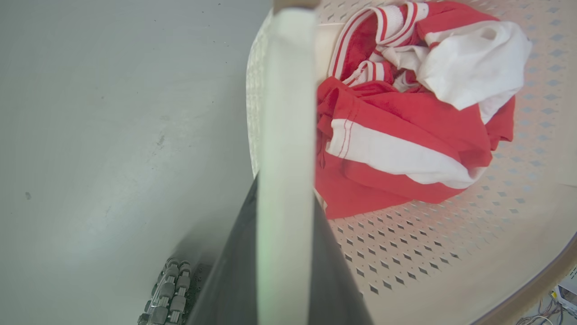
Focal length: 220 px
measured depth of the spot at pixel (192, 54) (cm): 37.5
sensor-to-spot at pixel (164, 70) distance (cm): 37.0
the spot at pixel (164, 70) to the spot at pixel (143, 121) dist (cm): 9.5
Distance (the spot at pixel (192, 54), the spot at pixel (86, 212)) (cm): 33.2
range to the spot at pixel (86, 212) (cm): 37.3
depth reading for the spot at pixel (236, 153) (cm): 41.7
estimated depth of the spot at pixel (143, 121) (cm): 37.2
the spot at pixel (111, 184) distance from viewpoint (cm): 37.5
